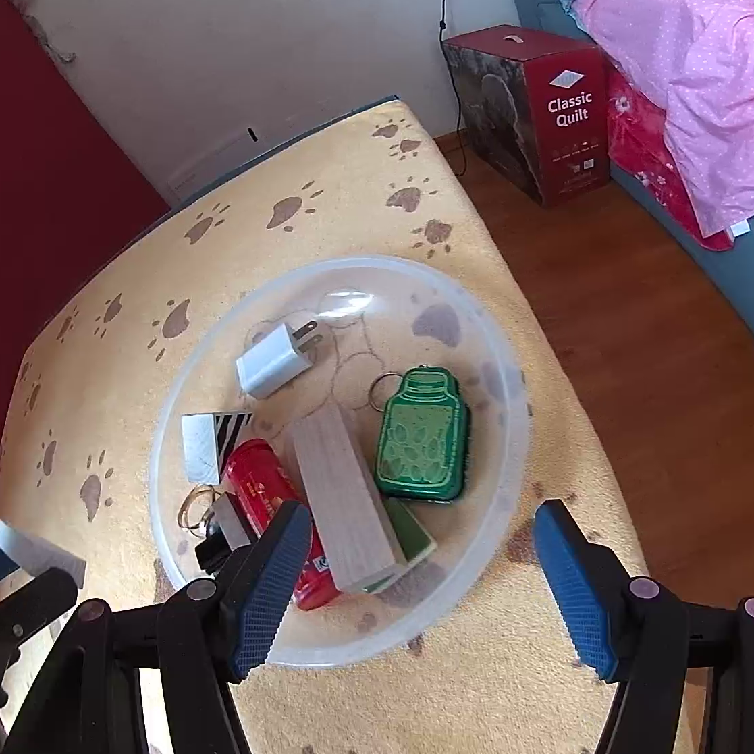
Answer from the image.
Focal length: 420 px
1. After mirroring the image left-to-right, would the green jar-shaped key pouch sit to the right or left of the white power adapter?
left
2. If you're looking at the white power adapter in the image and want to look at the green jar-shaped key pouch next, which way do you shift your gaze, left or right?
right
